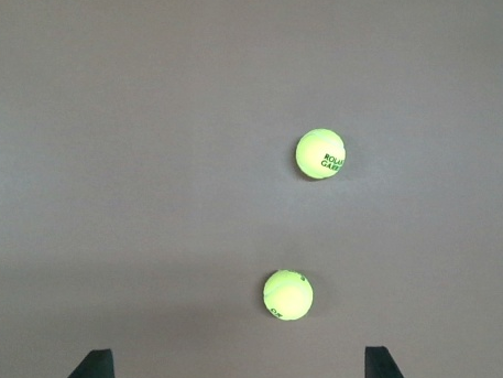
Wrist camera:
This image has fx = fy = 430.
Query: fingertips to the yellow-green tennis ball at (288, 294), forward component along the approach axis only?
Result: approximately 38.9 centimetres
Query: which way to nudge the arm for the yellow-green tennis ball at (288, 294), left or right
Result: right
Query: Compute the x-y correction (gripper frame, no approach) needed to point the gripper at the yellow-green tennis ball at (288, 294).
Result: right 4.2 centimetres, down 11.1 centimetres
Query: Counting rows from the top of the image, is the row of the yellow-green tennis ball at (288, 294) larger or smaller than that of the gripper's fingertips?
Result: smaller
